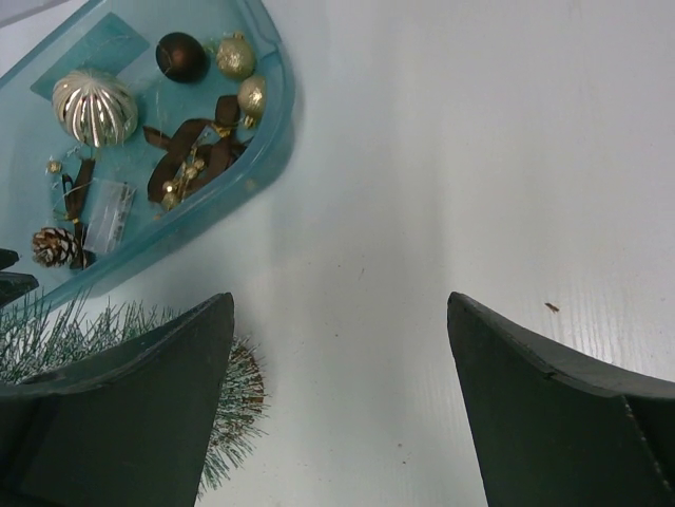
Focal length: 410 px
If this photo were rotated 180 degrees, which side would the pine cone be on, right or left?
right
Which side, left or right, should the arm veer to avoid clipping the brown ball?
right
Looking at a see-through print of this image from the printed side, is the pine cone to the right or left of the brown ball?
left
